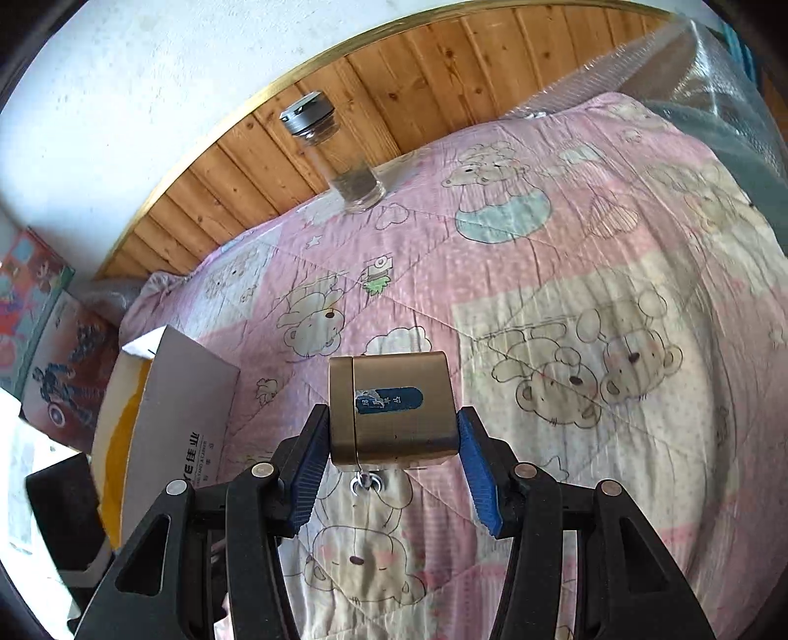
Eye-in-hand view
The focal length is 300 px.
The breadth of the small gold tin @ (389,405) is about 51 mm.
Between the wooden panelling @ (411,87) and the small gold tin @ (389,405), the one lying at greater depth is the wooden panelling.
